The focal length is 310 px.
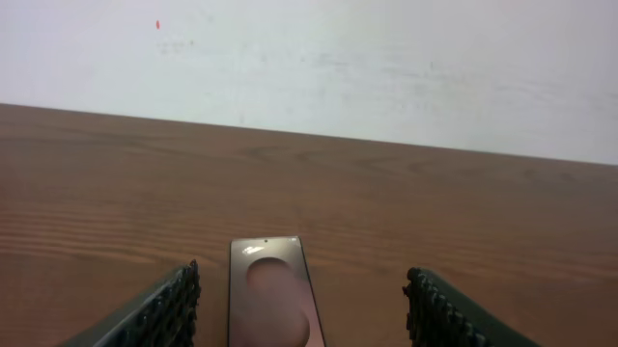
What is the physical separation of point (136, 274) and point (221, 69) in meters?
0.380

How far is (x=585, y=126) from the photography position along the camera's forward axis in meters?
0.678

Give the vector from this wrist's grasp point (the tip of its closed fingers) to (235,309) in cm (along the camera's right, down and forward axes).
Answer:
(-6.3, 8.1, 16.8)

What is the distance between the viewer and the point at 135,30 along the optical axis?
50.7 cm

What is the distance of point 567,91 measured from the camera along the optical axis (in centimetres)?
63.1

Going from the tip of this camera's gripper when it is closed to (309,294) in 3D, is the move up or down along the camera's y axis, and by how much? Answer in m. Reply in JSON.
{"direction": "down", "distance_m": 0.078}

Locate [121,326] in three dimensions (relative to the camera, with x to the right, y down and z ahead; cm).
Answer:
(-3.8, 3.1, 6.2)

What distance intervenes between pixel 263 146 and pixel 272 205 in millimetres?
166

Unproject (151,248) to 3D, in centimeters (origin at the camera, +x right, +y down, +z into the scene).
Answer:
(-16.4, 7.6, 31.9)

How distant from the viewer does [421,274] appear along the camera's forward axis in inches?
3.48

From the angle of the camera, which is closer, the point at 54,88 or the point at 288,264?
the point at 288,264

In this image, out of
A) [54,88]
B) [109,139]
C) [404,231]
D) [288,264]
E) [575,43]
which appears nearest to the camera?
[288,264]

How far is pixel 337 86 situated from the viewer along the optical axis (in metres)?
0.584

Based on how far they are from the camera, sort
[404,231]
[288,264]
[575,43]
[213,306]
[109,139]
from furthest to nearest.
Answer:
1. [575,43]
2. [109,139]
3. [404,231]
4. [288,264]
5. [213,306]

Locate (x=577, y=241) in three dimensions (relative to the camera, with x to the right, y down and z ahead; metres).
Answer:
(0.375, 0.096, 0.437)

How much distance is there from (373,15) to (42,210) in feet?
1.765

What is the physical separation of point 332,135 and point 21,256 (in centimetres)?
49.1

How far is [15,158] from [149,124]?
7.49 inches

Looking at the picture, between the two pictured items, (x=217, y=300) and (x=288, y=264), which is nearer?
(x=217, y=300)

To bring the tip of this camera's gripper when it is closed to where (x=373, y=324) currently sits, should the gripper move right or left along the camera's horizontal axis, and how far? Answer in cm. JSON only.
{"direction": "right", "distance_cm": 5.6}

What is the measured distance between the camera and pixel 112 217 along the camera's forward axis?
34.7 centimetres

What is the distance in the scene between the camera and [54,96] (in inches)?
21.60

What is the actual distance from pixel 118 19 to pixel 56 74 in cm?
15.2

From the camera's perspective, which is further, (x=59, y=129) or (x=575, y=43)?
(x=575, y=43)

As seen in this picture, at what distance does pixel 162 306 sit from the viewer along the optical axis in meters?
0.072

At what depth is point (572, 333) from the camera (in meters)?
0.301

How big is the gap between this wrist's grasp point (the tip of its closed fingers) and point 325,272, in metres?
0.239
